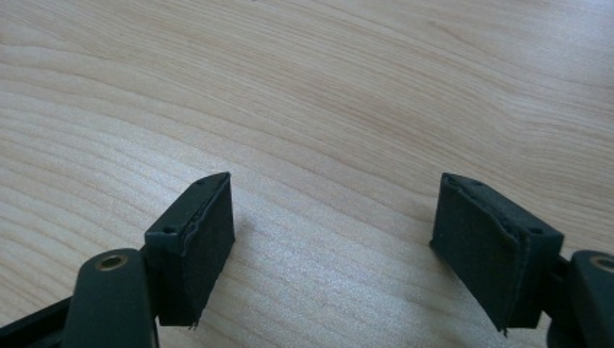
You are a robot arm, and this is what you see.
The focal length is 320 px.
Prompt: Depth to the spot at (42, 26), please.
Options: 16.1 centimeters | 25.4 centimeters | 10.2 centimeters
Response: 16.1 centimeters

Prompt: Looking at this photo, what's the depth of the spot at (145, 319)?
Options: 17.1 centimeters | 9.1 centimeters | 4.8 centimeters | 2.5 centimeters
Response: 4.8 centimeters

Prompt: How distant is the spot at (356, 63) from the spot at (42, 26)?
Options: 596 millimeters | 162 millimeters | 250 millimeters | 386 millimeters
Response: 162 millimeters

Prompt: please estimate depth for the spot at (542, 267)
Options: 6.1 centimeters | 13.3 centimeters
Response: 6.1 centimeters

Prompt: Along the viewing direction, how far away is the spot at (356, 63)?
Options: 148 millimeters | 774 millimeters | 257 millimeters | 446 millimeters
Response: 148 millimeters

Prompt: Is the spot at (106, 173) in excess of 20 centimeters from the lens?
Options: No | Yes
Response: No

